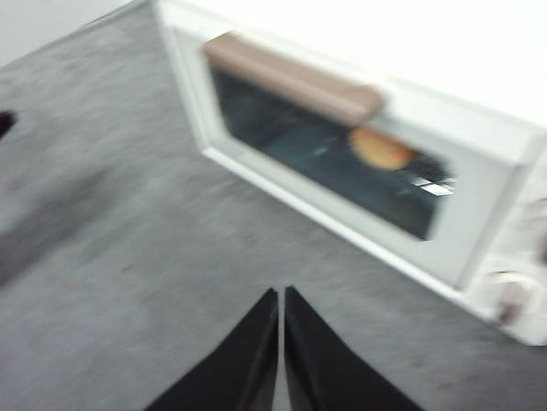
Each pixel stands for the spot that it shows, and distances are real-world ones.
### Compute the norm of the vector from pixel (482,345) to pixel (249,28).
29.6 cm

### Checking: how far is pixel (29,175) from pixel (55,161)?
3.3 cm

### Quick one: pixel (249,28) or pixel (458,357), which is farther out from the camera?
pixel (458,357)

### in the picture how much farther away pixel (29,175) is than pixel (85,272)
9.9 cm

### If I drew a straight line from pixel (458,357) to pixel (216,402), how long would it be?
30.9 cm

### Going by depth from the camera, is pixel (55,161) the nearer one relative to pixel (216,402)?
no

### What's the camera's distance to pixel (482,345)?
32.7 cm

